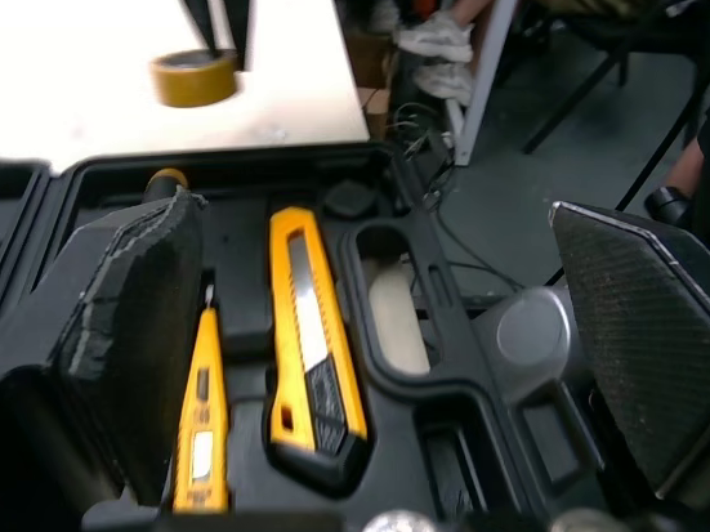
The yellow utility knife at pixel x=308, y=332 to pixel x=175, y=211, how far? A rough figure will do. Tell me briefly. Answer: I get 142 millimeters.
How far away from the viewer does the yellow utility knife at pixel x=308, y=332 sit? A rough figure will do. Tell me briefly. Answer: The camera is 220 millimeters from the yellow utility knife at pixel x=308, y=332.
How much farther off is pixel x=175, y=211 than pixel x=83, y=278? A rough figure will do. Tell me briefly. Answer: Roughly 22 millimeters farther from the camera.
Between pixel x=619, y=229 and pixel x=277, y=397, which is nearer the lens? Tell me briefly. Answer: The closer one is pixel x=619, y=229.
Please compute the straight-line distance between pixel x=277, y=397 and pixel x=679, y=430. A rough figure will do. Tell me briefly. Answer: That's roughly 155 millimeters.
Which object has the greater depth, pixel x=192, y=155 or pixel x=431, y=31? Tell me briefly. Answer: The farther one is pixel x=431, y=31.
